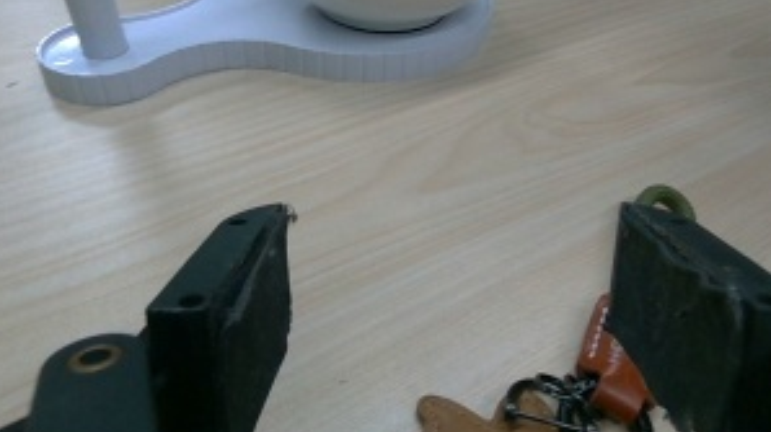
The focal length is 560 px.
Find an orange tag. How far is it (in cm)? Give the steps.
Position in the image: (622, 397)
Edge pixels: (590, 327), (630, 422)
Apparent size = sqrt((630 - 590)**2 + (422 - 327)**2) = 103 px
Real size ~ 2.9 cm
Distance = focal length * real size / apparent size = 560 * 2.9 / 103 = 15.8 cm
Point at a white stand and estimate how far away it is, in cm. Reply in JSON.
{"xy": [247, 27], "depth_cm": 28.5}
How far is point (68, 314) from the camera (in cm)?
17.1
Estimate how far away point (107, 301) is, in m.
0.17
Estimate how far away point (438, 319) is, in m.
0.18
